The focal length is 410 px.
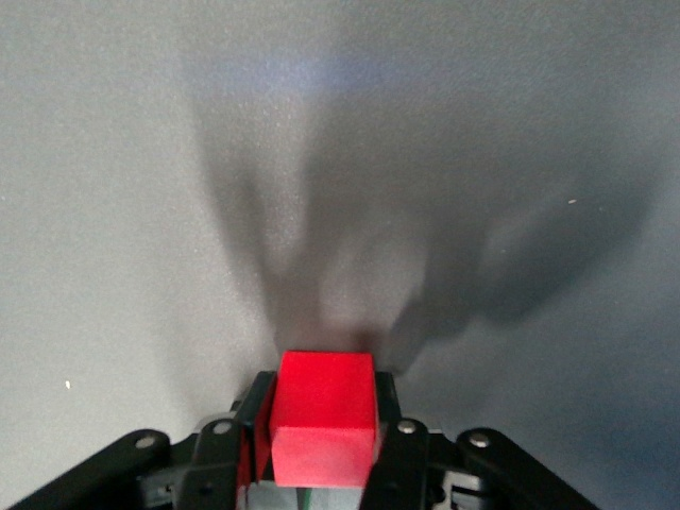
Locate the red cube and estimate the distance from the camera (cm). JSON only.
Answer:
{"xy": [325, 417], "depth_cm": 12.9}

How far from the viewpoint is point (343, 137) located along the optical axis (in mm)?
119

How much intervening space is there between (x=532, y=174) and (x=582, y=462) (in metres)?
0.14

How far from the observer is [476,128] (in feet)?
0.38

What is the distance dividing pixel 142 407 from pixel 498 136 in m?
0.18

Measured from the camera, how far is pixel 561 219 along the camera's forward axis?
12.7 centimetres

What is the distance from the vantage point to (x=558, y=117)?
0.11m

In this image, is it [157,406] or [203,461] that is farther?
[157,406]

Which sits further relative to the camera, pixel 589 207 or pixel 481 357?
pixel 481 357

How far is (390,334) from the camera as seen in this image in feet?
0.50

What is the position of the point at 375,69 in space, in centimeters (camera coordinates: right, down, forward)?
(0.9, -5.0, 11.0)

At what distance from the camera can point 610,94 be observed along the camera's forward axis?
10.9 cm

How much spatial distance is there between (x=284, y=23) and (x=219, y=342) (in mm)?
114

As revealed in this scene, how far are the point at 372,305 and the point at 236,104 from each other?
80 millimetres

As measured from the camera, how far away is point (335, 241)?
0.14 metres

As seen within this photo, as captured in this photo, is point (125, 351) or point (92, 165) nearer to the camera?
point (92, 165)

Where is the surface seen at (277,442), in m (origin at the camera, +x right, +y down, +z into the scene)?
(-0.020, 0.058, 0.128)

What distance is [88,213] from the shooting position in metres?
0.14
